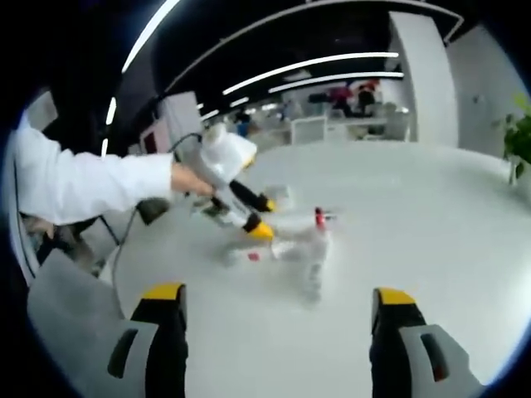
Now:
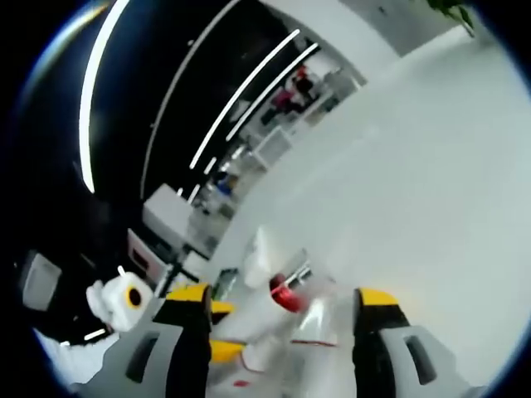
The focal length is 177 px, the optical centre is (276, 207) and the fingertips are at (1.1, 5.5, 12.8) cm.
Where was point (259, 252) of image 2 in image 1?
[289, 199]
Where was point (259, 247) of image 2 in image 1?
[289, 196]
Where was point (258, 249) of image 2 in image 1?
[289, 197]
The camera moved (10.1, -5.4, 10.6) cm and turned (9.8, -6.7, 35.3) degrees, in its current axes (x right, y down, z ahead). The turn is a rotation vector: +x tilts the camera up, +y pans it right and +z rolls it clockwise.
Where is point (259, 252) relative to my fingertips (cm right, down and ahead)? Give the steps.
In image 1: (289, 199)
Lens distortion: small
Corrected for the turn = (289, 199) rotated by (-9.8, 6.7, -35.3) degrees = (311, 215)
Shift in x = 311 - 259 = 52 px
Pixels from centre = 311 - 276 = 35 px
Depth = (focal length * move right - pixels from centre * move ahead) / shift = (177 * 10.1 - 35 * 10.6) / 52 = (1787.7 - 371) / 52 = 1416.7 / 52 = 27.2 cm
Right of the camera ~ -2.7 cm
Down from the camera ~ 7.1 cm
From the fingertips = (right, down, depth) - fingertips = (-2.7, 7.1, 27.2) - (1.1, 5.5, 12.8) = (-3.8, 1.6, 14.4) cm
Is that point where the fingertips would close? no
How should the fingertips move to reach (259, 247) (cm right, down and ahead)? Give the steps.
In image 1: (289, 196)
Lens distortion: small
Corrected for the turn = (289, 196) rotated by (-9.8, 6.7, -35.3) degrees = (309, 213)
Shift in x = 309 - 259 = 50 px
Pixels from centre = 309 - 276 = 33 px
Depth = (focal length * move right - pixels from centre * move ahead) / shift = (177 * 10.1 - 33 * 10.6) / 50 = (1787.7 - 349.8) / 50 = 1437.9 / 50 = 28.8 cm
Right of the camera ~ -2.9 cm
Down from the camera ~ 6.7 cm
From the fingertips = (right, down, depth) - fingertips = (-2.9, 6.7, 28.8) - (1.1, 5.5, 12.8) = (-4.0, 1.2, 16.0) cm
Is that point where the fingertips would close? no
